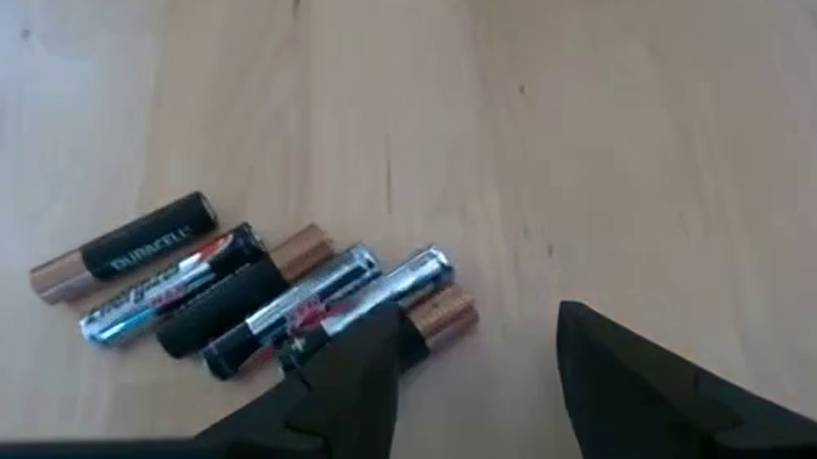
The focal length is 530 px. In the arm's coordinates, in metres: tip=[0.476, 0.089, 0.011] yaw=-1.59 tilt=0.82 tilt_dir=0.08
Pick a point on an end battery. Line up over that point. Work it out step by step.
End battery: at (397, 285)
Spot straight below the gripper: (482, 352)
Gap right in the image ≈ -0.018 m
Gap up in the image ≈ 0.014 m
Image right, in the arm's axes = (cos(yaw), sin(yaw)) = (cos(-1.59), sin(-1.59)) = (-0.019, -1.000)
Image up, in the arm's axes = (-sin(yaw), cos(yaw)) = (1.000, -0.019)
Move = gap right * image right + gap up * image up = -0.018 * (-0.019, -1.000) + 0.014 * (1.000, -0.019) = (0.014, 0.018) m
New position = tip + move = (0.476, 0.089) + (0.014, 0.018) = (0.490, 0.107) m
Length of the move = sqrt(0.014^2 + 0.018^2) = 0.023 m
Already lined up (within 0.02 m)? 0.023 >= 0.02, so no
